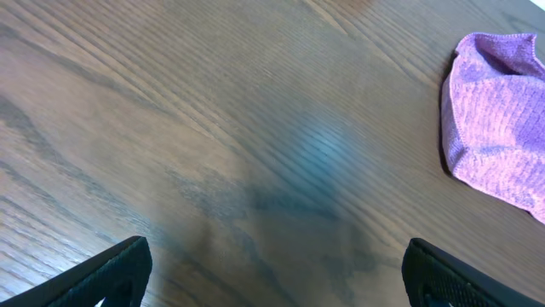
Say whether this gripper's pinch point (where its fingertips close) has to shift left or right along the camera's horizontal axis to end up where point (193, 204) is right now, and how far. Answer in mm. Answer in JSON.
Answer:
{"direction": "left", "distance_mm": 52}

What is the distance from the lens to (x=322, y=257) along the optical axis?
192 mm

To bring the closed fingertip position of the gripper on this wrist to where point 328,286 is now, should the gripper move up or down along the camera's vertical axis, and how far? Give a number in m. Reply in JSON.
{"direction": "down", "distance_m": 0.056}

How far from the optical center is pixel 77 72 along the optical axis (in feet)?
0.63

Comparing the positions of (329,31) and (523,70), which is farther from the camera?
(523,70)

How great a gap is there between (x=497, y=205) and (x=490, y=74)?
0.16 meters

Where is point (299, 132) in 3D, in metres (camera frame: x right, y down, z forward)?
(0.020, -0.017, 0.224)

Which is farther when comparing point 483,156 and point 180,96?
point 483,156

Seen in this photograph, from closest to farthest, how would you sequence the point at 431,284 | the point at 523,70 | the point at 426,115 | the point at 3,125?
1. the point at 431,284
2. the point at 3,125
3. the point at 426,115
4. the point at 523,70

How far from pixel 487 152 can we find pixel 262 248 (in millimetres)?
231

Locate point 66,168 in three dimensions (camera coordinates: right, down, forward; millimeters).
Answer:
(-127, 9, 167)

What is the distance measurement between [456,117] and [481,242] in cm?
12.2

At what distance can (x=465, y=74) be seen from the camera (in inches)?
11.93

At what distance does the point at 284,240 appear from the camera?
0.19 metres

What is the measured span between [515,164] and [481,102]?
0.236ft

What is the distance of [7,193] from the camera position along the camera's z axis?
0.15m

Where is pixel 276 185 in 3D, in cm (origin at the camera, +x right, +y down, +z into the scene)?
(0.1, 2.3, 20.2)

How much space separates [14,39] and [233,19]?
0.16 metres

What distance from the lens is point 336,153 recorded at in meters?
0.23

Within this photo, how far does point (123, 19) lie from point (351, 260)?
0.833 ft

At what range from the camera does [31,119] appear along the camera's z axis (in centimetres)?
17.1

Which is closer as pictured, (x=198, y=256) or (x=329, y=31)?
(x=198, y=256)

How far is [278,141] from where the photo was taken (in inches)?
8.49

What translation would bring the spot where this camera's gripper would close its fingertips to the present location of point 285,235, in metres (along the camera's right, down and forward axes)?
(0.008, 0.022, 0.095)

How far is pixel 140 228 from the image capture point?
0.545ft

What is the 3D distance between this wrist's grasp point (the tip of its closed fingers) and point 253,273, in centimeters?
9.1

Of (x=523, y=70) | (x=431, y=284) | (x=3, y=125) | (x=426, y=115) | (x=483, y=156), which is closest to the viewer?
(x=431, y=284)
